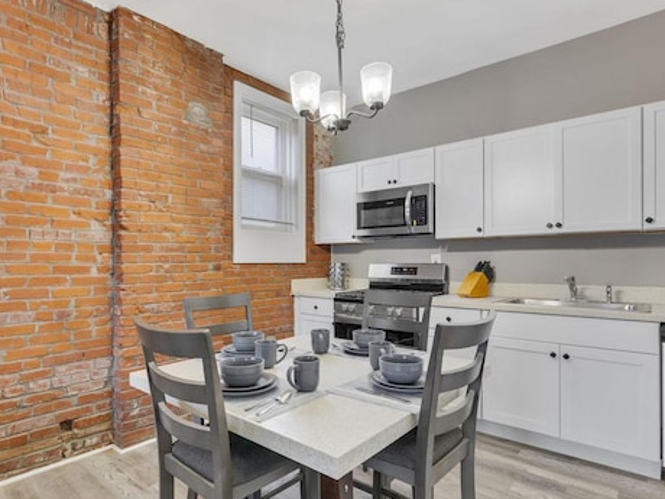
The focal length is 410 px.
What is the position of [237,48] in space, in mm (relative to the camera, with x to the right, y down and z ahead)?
(-738, -1549, 3179)

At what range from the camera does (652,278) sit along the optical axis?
8.95ft

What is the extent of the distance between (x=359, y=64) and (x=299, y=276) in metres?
1.97

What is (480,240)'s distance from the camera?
3413 mm

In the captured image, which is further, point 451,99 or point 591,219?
point 451,99

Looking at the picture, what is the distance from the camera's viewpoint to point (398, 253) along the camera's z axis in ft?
12.8

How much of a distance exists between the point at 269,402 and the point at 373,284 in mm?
2709

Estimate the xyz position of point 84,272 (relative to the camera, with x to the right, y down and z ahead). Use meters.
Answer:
(-1.56, 0.15, 2.48)

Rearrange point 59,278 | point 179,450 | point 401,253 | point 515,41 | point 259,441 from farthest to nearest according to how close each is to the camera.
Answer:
point 401,253 > point 515,41 > point 59,278 > point 179,450 > point 259,441

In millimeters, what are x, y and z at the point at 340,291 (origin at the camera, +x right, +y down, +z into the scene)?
(66, 385, 3684)

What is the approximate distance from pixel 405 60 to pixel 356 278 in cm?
202

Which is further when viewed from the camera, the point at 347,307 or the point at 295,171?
the point at 295,171

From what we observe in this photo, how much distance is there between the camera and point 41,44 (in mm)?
2354

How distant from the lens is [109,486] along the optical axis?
2.09 m

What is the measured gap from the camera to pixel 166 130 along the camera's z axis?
288 cm

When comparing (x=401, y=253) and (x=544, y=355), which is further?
(x=401, y=253)

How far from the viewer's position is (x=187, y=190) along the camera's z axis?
3.01 m

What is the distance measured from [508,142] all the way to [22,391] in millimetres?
3491

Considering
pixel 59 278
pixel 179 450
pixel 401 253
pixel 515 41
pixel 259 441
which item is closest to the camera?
pixel 259 441

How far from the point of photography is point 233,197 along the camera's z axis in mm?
3399

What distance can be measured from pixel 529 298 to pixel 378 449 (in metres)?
2.54

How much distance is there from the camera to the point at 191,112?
3044 millimetres

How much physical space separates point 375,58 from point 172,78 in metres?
1.56
